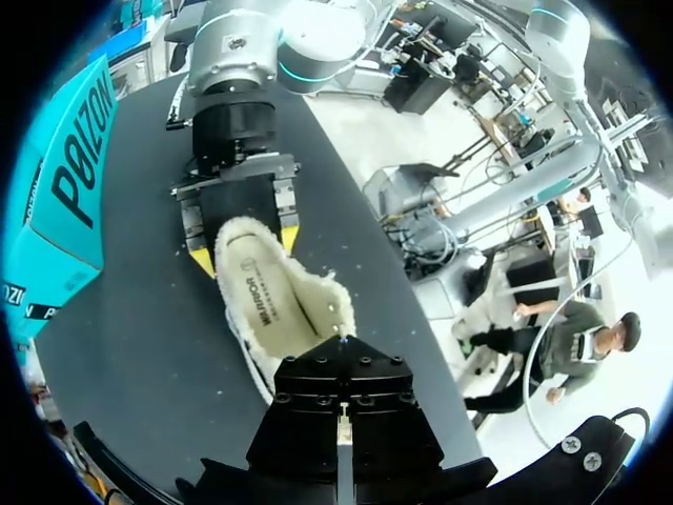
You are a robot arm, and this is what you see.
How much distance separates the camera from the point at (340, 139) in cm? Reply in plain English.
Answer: It's 133.9 centimeters away.
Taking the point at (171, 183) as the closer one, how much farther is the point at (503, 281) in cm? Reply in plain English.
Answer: Looks like 151.3 centimeters.
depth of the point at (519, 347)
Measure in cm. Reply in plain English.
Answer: Estimated at 85.5 centimeters.
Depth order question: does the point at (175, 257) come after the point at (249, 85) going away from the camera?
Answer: Yes.
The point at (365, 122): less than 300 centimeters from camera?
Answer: Yes.
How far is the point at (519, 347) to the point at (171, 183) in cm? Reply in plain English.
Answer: About 147.9 centimeters apart.
